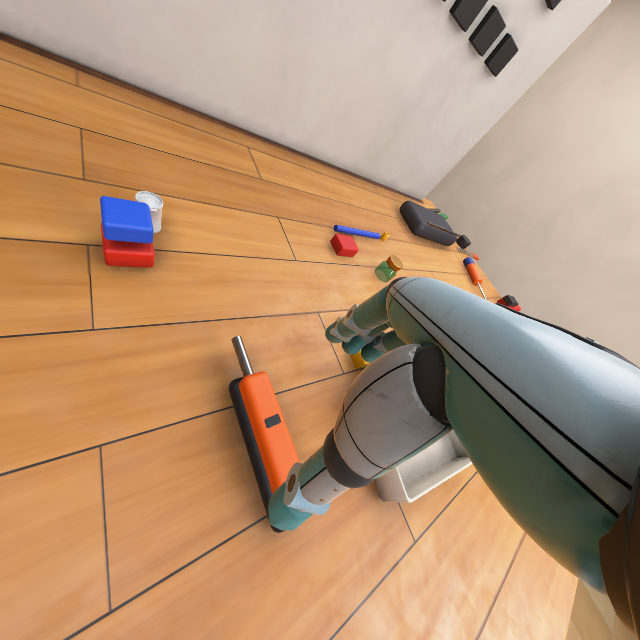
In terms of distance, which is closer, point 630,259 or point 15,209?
point 15,209

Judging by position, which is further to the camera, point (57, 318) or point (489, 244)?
point (489, 244)

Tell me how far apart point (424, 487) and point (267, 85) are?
0.924 meters

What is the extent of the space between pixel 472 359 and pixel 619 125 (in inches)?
93.27

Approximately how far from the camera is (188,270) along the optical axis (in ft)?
1.304

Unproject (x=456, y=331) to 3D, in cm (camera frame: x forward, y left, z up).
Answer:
(8.0, -4.3, -0.4)

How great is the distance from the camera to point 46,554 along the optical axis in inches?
7.96

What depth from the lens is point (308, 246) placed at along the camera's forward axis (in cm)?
59.4

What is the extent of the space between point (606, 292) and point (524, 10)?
1539 millimetres

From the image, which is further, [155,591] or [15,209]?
[15,209]

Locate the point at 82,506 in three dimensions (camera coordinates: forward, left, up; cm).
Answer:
(22.4, 21.1, -16.5)

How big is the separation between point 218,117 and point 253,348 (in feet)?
2.150

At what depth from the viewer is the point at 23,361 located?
25.1 centimetres

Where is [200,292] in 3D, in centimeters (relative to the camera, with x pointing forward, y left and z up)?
(38.9, 18.4, 4.2)

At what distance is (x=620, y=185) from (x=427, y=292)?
7.315 feet

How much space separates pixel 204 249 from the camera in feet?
1.424

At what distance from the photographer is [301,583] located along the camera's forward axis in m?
0.275

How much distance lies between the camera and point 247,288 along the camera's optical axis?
43.9cm

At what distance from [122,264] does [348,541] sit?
0.468 meters

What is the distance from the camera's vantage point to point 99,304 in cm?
31.0

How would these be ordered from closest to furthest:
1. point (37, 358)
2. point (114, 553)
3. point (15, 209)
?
point (114, 553) < point (37, 358) < point (15, 209)

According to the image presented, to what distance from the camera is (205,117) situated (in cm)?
64.5

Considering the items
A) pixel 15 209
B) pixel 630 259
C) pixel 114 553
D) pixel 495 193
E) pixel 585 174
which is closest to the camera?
pixel 114 553
